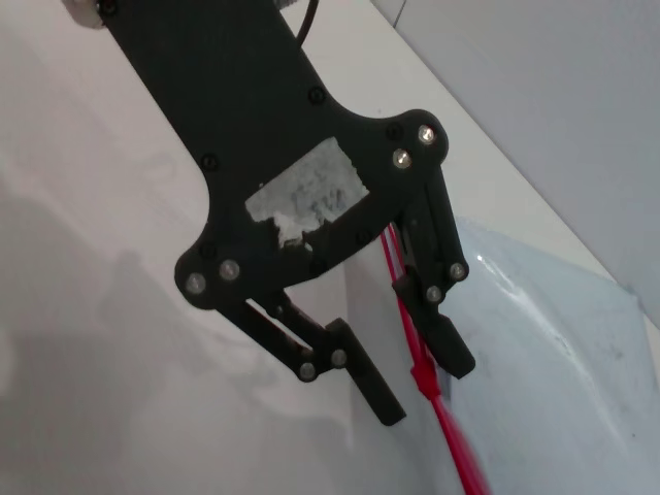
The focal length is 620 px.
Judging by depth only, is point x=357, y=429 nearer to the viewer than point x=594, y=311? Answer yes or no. yes
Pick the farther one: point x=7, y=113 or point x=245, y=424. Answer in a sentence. Comparing point x=245, y=424 and point x=7, y=113, the more distant object is point x=7, y=113.
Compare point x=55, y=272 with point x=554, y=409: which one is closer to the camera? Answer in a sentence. Between point x=55, y=272 and point x=554, y=409, the one that comes first in depth is point x=55, y=272.
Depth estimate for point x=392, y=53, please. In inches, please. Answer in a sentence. From the viewpoint of this photo, point x=392, y=53 is 20.6in away.
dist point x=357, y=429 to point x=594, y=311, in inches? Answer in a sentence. distance from point x=357, y=429 to point x=594, y=311 is roughly 8.8in
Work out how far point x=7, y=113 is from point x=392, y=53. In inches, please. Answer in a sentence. Point x=7, y=113 and point x=392, y=53 sit about 12.2in from each other.
